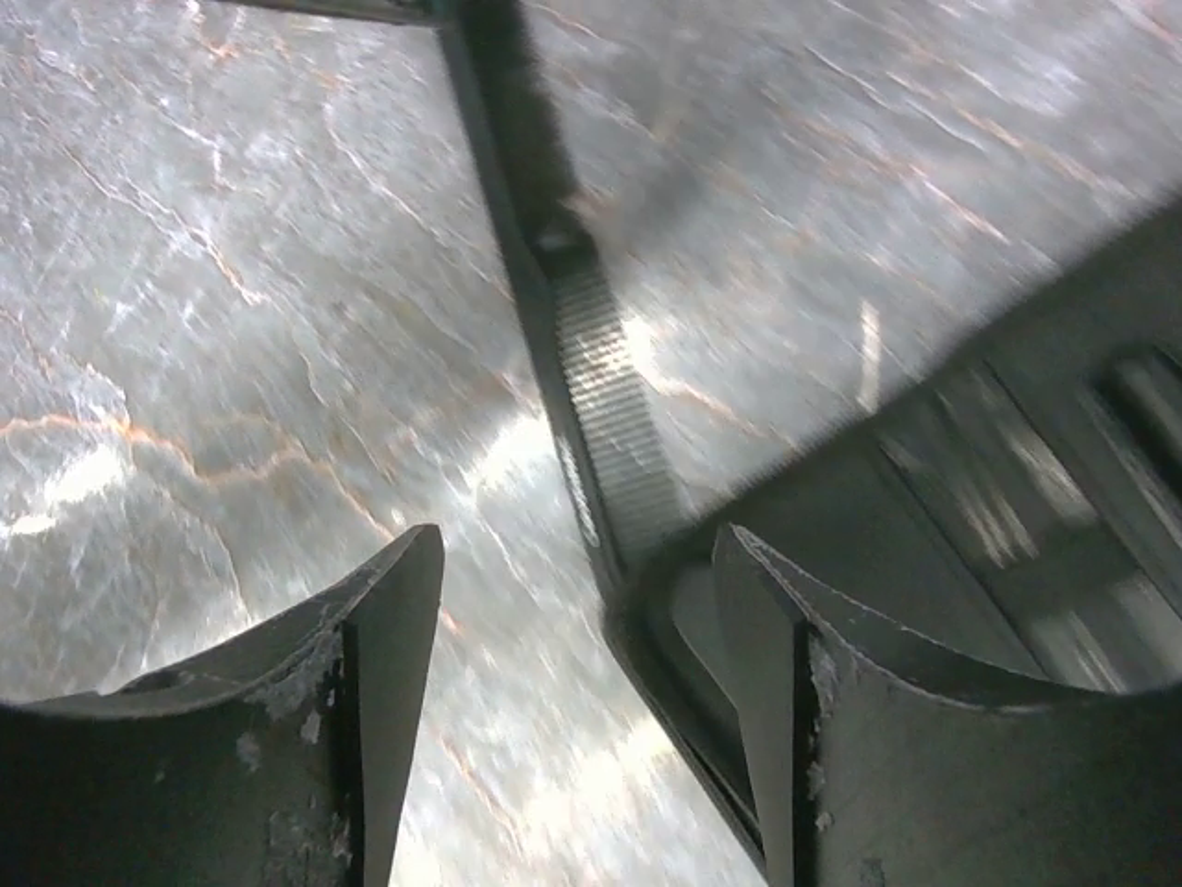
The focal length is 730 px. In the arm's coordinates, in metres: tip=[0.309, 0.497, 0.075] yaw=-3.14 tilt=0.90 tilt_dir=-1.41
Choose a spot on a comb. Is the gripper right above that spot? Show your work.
Comb: pixel (603, 396)
Where the gripper would land: (621, 521)
Error right in the picture ≈ -0.005 m
Error up in the picture ≈ 0.036 m
Picture right, in the arm's axes = (cos(yaw), sin(yaw)) = (cos(-3.14), sin(-3.14)) = (-1.000, -0.002)
Picture up, in the arm's axes = (-sin(yaw), cos(yaw)) = (0.002, -1.000)
Move = error right × picture right + error up × picture up = -0.005 × (-1.000, -0.002) + 0.036 × (0.002, -1.000) = (0.005, -0.036) m
Goal = tip + move = (0.309, 0.497) + (0.005, -0.036) = (0.314, 0.461) m
Length of the move = √(0.005² + (-0.036)²) = 0.036 m
Lined up (within 0.02 m)? 0.036 ≥ 0.02, so no
